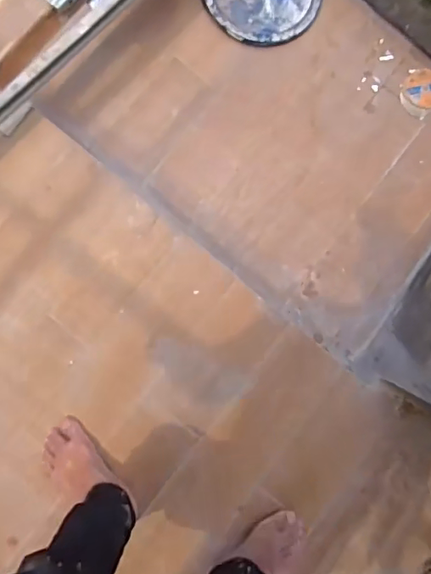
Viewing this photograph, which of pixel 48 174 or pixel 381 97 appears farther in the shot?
pixel 381 97

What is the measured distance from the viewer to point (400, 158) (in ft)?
4.223

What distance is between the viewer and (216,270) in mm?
1124

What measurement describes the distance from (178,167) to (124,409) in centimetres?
55.8

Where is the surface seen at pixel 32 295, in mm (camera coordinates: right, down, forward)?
(-373, 11, 1109)

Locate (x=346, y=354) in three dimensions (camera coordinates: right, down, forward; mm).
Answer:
(326, 161, 1322)

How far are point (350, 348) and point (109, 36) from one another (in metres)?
0.964

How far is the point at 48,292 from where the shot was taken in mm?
1110

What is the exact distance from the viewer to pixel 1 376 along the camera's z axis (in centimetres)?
112.3

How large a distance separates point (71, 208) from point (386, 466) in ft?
2.861

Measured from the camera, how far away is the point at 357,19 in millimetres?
1254

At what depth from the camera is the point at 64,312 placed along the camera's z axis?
3.669ft

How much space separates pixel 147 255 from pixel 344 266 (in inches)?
19.47

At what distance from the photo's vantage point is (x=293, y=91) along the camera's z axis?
4.026ft

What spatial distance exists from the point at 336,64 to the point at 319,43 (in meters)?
0.070

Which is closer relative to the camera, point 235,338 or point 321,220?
point 235,338

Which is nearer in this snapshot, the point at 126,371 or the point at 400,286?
the point at 126,371

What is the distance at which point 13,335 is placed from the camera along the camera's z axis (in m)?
1.117

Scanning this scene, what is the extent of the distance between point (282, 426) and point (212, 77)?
819 millimetres

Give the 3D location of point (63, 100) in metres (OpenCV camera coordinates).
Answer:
(-0.364, -0.448, 1.214)

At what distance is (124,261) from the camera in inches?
43.86
